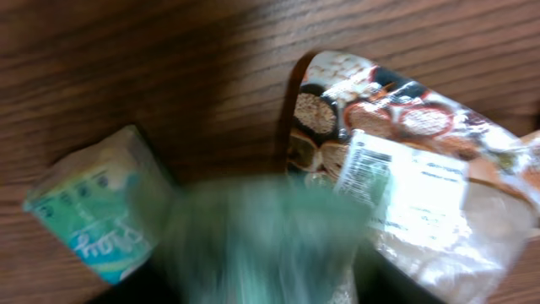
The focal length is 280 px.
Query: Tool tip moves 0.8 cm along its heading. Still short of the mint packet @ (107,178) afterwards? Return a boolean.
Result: true
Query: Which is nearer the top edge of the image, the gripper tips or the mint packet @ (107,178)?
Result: The mint packet @ (107,178) is closer to the top edge than the gripper tips.
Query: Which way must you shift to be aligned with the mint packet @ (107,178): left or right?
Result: Confirmed: left.
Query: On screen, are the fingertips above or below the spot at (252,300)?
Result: In the frame, the fingertips are above the spot at (252,300).
